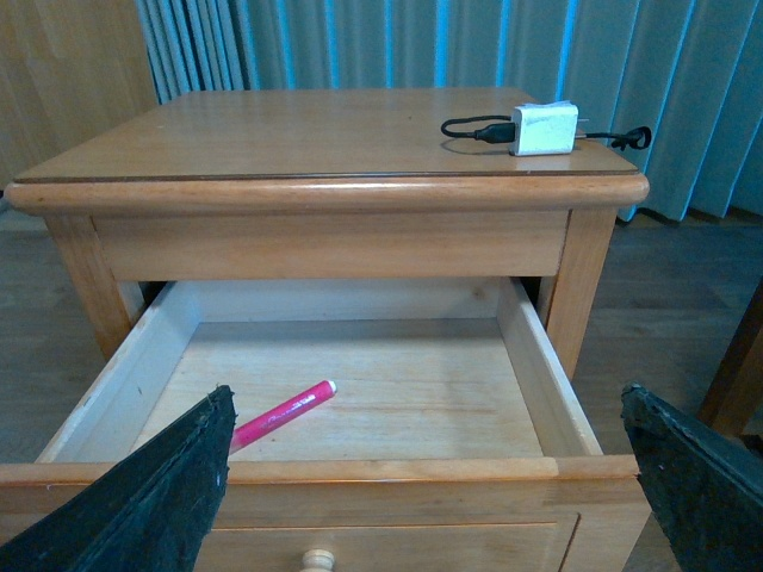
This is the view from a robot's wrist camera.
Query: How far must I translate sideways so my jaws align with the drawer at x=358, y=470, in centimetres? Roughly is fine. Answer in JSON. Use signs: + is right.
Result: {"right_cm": -2}
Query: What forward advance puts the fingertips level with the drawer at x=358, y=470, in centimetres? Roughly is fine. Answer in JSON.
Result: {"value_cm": 9}
